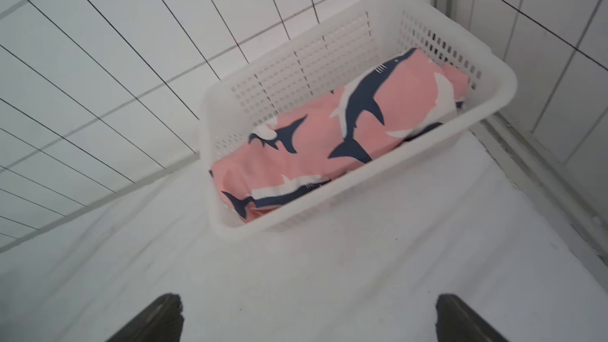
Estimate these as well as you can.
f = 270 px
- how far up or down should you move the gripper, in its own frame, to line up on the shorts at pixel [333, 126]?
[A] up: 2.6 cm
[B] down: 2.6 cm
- B
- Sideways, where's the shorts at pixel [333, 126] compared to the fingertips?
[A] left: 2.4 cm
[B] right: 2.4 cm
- B
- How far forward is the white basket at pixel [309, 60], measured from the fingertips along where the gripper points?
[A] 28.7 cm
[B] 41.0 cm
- B
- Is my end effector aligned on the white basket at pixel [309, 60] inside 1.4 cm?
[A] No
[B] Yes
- A
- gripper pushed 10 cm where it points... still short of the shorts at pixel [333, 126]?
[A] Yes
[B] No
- A
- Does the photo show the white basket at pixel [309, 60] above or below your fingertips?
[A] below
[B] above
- B
